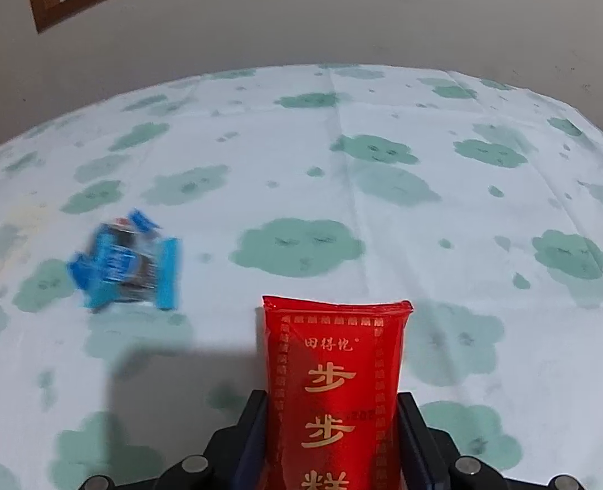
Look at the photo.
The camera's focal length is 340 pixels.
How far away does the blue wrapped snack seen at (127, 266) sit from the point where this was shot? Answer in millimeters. Somewhere near 159 millimeters.
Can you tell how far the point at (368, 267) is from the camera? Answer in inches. The camera is 7.0 inches from the point at (368, 267).
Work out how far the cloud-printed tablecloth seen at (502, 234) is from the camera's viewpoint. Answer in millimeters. 193 millimeters or so.
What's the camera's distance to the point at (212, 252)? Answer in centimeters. Close to 19.3 centimeters.
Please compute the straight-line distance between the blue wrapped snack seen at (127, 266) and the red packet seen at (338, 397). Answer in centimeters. About 12.2 centimeters, straight-line.
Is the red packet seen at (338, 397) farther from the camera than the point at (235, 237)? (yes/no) No
